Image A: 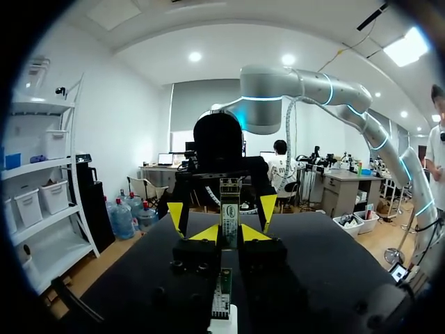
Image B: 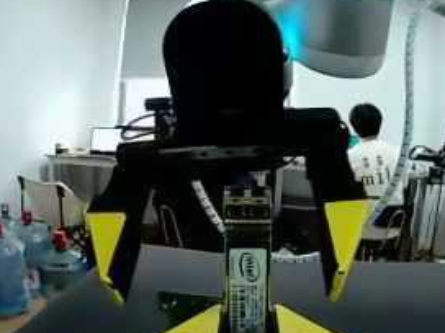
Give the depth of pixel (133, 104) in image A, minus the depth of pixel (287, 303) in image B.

4.9 ft.

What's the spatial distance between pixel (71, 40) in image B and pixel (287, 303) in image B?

About 9.7 ft.

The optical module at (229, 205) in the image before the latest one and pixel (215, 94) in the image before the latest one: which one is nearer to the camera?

The optical module at (229, 205) in the image before the latest one.

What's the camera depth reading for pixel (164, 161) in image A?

About 8.4 ft.

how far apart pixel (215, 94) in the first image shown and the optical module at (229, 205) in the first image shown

About 10.4 ft.

